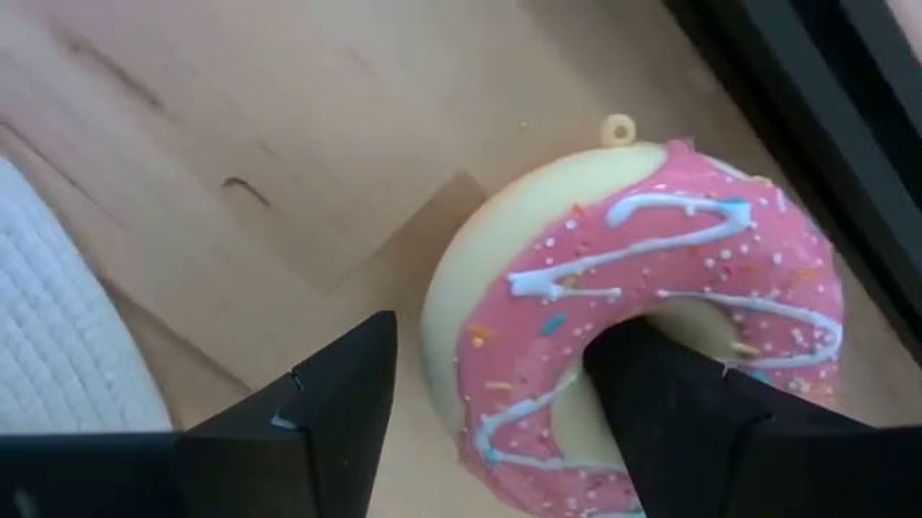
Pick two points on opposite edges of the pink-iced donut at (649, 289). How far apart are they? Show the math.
True span ≈ 7.4 cm
Edges: (444, 422), (804, 213)
Span in pixels = √((804 - 444)² + (422 - 213)²) = 416 px
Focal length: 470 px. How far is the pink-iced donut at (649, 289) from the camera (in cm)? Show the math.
Distance = focal length · true span / span in pixels = 470 · 7.4 / 416 = 8.4 cm
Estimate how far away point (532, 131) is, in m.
0.104
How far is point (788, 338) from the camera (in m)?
0.080
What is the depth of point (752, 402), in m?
0.066
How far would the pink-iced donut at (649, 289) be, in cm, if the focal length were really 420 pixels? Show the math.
Distance = focal length · true span / span in pixels = 420 · 7.4 / 416 = 7.5 cm
